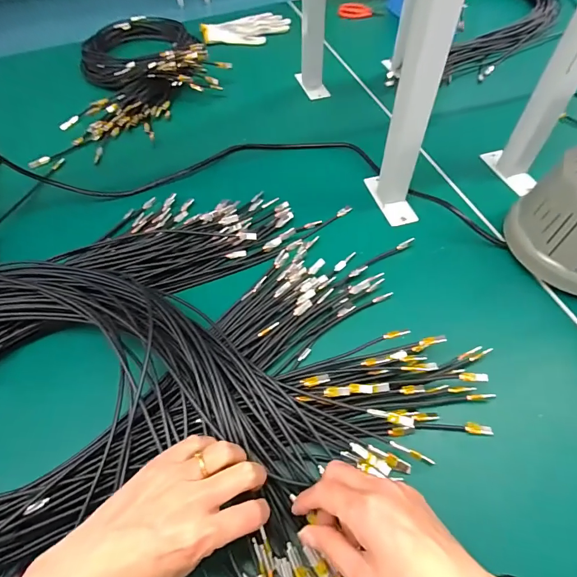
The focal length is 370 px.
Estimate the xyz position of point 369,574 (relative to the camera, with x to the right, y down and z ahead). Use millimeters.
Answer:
(48, 170, 218)

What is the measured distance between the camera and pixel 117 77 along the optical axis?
0.706 meters

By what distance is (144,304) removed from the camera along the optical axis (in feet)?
1.215

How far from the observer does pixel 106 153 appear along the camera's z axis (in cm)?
61.7

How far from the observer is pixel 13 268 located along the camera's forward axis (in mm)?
409

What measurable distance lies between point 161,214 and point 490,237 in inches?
17.11

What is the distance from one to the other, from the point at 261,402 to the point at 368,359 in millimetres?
112

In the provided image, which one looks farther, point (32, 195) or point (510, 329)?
point (32, 195)

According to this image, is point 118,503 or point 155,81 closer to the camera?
point 118,503

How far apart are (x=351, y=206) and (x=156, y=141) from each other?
0.367 meters

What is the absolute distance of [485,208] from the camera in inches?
19.42

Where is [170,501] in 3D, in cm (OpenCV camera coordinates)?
(-7.5, 13.5, 23.4)

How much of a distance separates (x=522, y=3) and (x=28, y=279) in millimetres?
1169

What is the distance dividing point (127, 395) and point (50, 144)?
113.6 centimetres

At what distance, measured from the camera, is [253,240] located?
0.466m

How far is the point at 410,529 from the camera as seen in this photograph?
216mm

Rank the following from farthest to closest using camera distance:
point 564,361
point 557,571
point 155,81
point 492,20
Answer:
1. point 492,20
2. point 155,81
3. point 564,361
4. point 557,571

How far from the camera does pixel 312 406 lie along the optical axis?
33.4 centimetres

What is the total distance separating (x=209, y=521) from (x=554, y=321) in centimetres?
38.3

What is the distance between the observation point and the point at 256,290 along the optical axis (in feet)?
1.383

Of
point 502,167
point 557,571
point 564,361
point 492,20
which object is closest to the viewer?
point 557,571

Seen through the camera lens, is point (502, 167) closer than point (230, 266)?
No

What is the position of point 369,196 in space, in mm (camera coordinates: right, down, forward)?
(115, -130, 516)
